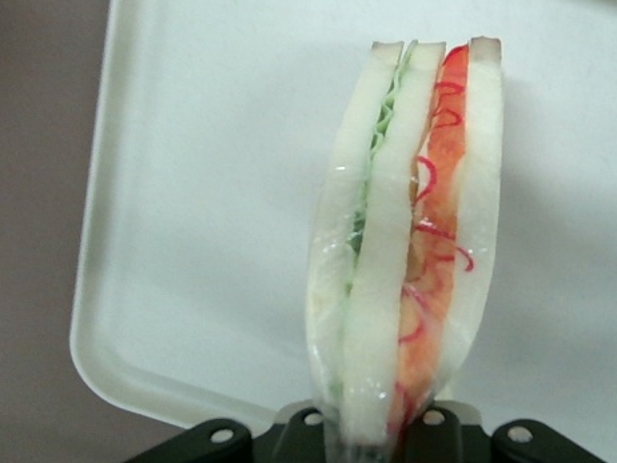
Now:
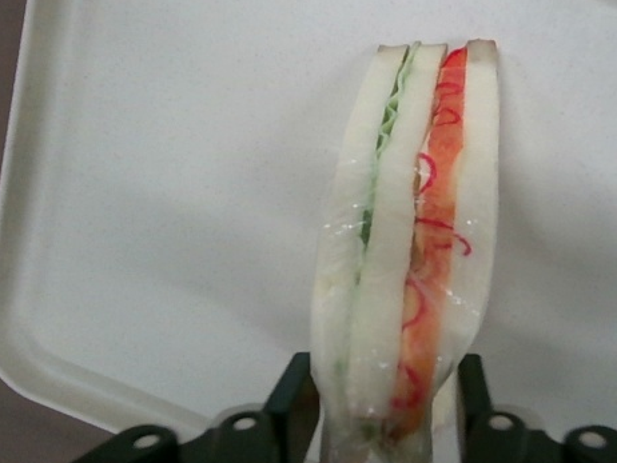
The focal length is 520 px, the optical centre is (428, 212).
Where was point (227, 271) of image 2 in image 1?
[290, 279]
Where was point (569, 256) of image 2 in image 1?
[598, 242]
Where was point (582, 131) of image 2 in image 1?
[603, 131]
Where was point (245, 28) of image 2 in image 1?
[296, 61]
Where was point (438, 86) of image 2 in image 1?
moved
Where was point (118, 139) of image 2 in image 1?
[186, 167]
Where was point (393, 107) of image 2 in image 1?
moved
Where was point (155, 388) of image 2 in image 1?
[229, 390]
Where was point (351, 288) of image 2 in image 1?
moved
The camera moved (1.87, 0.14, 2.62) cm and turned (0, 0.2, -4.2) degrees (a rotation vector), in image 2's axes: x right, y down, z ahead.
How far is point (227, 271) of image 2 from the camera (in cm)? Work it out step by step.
Same point in image 1: (290, 279)
Lens distortion: small
With the camera's turn undone = (290, 279) rotated by (0, -0.2, 4.2) degrees = (284, 269)
Parallax in x = 284 - 227 = 57 px
Pixels from centre = 284 - 428 = -144 px
Depth = (focal length · move right - pixels from centre · move ahead) / parallax = (520 · 1.87 - (-144) · 2.62) / 57 = (972.4 - (-377.28)) / 57 = 1349.68 / 57 = 23.7 cm
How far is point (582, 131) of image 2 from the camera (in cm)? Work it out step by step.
Same point in image 1: (603, 131)
Lens distortion: small
With the camera's turn undone = (603, 131) rotated by (0, -0.2, 4.2) degrees = (606, 144)
Parallax in x = 606 - 582 = 24 px
Pixels from centre = 606 - 428 = 178 px
Depth = (focal length · move right - pixels from centre · move ahead) / parallax = (520 · 1.87 - 178 · 2.62) / 24 = (972.4 - 466.36) / 24 = 506.04 / 24 = 21.1 cm
